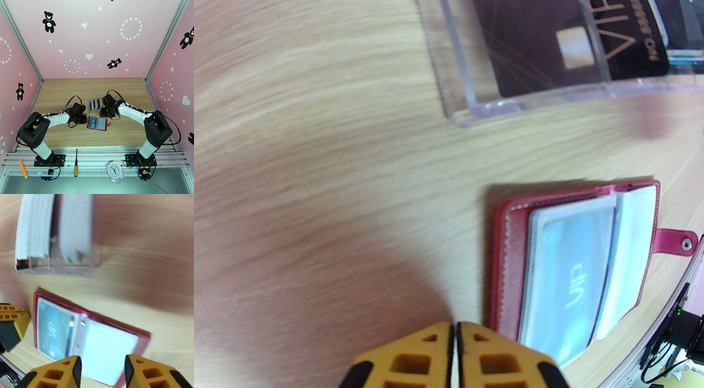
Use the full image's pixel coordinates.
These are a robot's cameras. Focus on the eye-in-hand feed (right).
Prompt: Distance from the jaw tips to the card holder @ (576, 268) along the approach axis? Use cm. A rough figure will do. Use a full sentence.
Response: Along where the gripper points, the separation between its tips and the card holder @ (576, 268) is 2 centimetres.

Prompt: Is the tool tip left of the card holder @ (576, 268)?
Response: Yes

